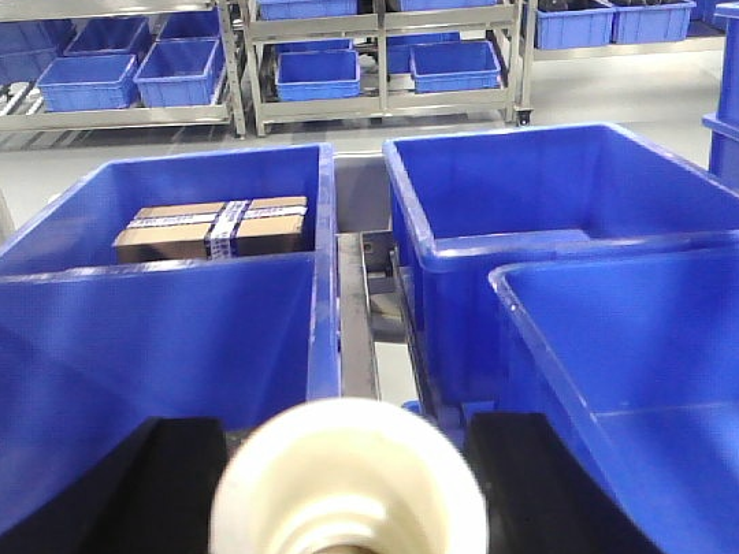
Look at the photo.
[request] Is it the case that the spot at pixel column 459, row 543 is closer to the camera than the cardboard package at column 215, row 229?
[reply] Yes
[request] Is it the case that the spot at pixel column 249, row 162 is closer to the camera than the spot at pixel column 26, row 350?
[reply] No
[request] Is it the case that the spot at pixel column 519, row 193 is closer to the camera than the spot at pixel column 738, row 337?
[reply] No
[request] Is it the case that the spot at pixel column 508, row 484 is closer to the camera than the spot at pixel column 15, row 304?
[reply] Yes
